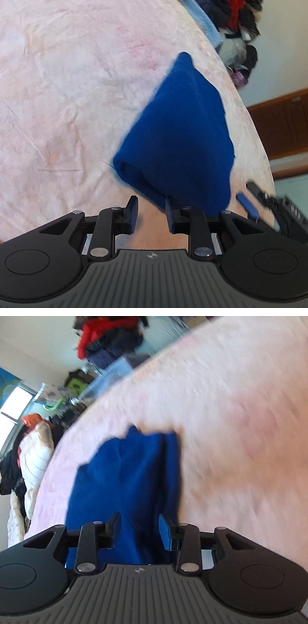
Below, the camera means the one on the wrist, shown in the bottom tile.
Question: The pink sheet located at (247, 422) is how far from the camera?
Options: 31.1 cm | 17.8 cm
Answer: 17.8 cm

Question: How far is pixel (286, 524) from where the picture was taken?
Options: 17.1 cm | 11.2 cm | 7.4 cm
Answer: 11.2 cm

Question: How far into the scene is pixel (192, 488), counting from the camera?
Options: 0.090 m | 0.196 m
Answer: 0.196 m

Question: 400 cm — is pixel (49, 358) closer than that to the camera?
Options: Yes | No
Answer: Yes

